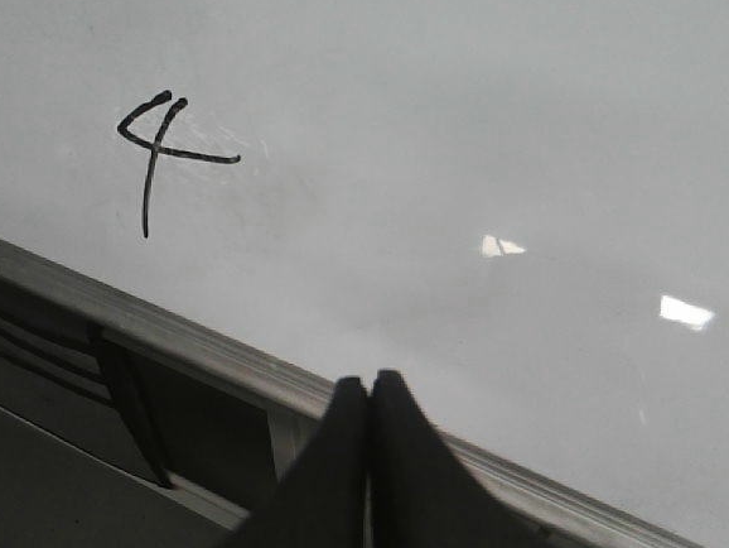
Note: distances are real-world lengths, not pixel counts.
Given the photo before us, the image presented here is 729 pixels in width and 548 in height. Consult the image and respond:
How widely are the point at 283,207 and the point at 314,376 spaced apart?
0.081 meters

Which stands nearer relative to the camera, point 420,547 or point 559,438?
point 420,547

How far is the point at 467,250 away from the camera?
10.37 inches

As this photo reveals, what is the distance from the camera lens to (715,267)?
235 millimetres

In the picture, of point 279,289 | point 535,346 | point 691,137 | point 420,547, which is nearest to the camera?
point 420,547

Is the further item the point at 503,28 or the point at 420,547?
the point at 503,28

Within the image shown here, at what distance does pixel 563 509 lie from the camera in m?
0.261

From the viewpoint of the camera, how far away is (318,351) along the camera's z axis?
291 millimetres

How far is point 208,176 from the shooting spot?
297mm

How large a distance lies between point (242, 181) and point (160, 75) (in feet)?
0.219

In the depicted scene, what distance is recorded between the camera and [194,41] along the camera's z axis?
29.1cm

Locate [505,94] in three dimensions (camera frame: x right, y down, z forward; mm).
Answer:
(57, -73, 250)

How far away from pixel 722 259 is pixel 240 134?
0.690ft

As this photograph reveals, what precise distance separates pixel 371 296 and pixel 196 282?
90 mm

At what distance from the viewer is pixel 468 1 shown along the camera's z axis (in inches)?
9.83

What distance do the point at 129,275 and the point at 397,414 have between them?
10.02 inches

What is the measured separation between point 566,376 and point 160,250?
0.200 meters

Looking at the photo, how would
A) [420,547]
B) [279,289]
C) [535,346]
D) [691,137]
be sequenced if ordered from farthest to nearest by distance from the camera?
[279,289], [535,346], [691,137], [420,547]

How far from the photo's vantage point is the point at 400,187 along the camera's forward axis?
0.882 ft

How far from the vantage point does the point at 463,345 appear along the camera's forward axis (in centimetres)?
26.9

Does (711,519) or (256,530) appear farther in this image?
(711,519)

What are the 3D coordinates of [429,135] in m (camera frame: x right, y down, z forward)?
(0.028, -0.059, 0.262)

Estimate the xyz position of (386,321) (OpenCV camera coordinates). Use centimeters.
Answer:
(1.0, 2.1, 27.9)
